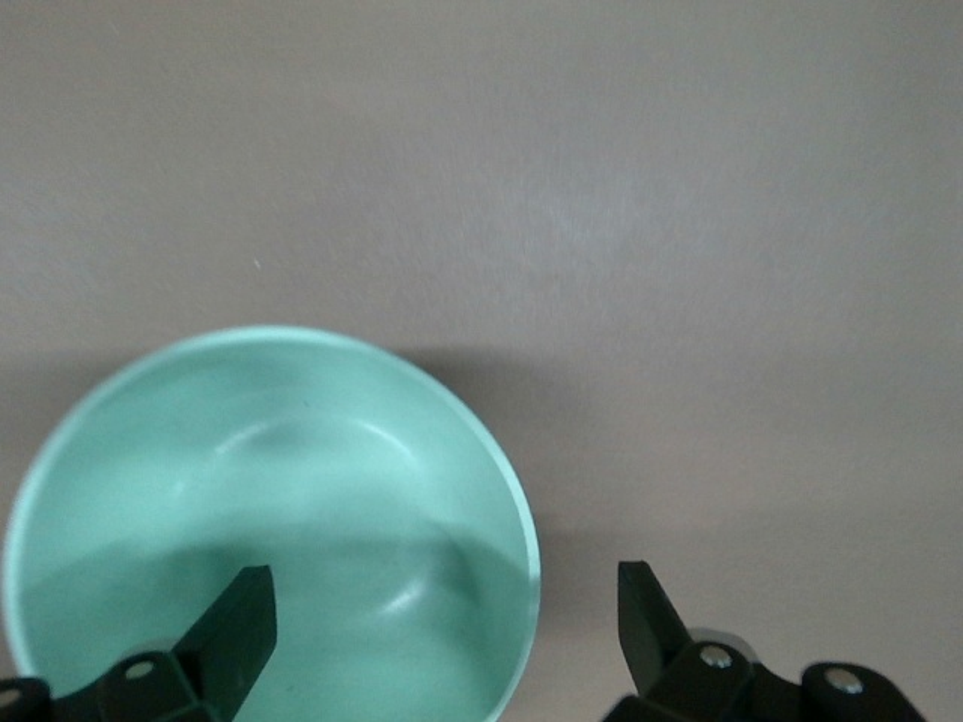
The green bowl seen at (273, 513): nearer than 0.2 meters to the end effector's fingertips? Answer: yes
